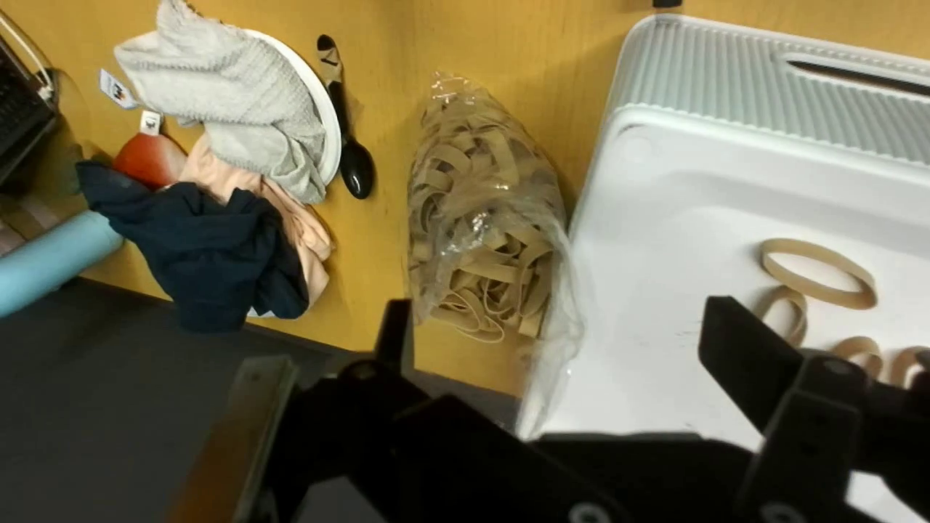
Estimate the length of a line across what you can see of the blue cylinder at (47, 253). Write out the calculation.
Real size ≈ 6.9 cm
Edges: (38, 236), (64, 283)
Apparent size = √((64 − 38)² + (283 − 236)²) = 54 px
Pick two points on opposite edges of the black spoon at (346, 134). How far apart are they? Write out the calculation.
Real size ≈ 14.5 cm
Edges: (317, 44), (366, 196)
Apparent size = √((366 − 317)² + (196 − 44)²) = 160 px
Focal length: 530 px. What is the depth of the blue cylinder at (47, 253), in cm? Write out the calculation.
Distance from the camera = focal length × real size / apparent size = 530 × 6.9 / 54 = 67.7 cm
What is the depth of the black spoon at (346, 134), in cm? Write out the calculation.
Distance from the camera = focal length × real size / apparent size = 530 × 14.5 / 160 = 48.0 cm
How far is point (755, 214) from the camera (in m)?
0.267
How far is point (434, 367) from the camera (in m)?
0.688
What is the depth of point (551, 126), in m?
0.442
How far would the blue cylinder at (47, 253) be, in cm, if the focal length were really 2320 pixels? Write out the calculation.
Distance from the camera = focal length × real size / apparent size = 2320 × 6.9 / 54 = 296.4 cm
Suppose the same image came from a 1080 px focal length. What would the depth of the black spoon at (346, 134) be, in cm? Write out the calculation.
Distance from the camera = focal length × real size / apparent size = 1080 × 14.5 / 160 = 97.9 cm
